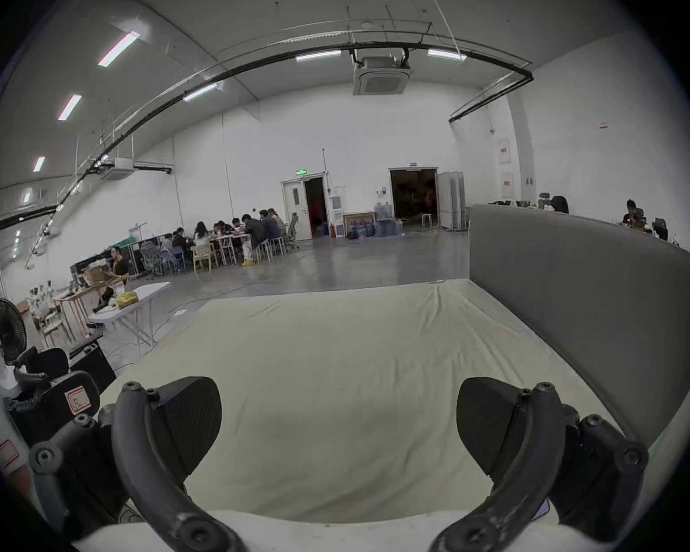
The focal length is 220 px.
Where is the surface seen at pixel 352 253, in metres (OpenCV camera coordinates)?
(0.156, -0.477, 4.738)

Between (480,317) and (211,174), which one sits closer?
(480,317)

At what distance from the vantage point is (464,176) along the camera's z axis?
622.4cm

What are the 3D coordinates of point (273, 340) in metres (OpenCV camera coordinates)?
(-0.335, 0.307, 0.972)

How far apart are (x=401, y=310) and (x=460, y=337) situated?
0.370 meters

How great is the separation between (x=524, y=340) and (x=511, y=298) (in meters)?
0.274

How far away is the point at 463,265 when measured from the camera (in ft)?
10.465

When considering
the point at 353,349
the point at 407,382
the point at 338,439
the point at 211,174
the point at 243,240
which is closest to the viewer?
the point at 338,439

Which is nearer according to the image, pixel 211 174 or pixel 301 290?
pixel 301 290

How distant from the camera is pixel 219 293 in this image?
318.7cm

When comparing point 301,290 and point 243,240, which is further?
point 243,240

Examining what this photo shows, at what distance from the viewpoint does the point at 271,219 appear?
5.099 m

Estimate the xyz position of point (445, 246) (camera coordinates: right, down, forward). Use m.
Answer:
(2.203, -0.628, 4.465)

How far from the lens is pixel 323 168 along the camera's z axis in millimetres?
6368

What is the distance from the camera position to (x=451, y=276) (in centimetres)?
285.6

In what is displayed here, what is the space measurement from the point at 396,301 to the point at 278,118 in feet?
24.244

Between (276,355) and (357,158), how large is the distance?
6.753 m

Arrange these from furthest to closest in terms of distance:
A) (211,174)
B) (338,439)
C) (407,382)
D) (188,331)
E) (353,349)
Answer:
(211,174), (188,331), (353,349), (407,382), (338,439)

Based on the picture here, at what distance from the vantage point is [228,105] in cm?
528.7

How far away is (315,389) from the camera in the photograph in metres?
0.669

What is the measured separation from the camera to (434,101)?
5.441m

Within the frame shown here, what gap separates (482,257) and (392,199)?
597.3 cm

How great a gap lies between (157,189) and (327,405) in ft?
34.032
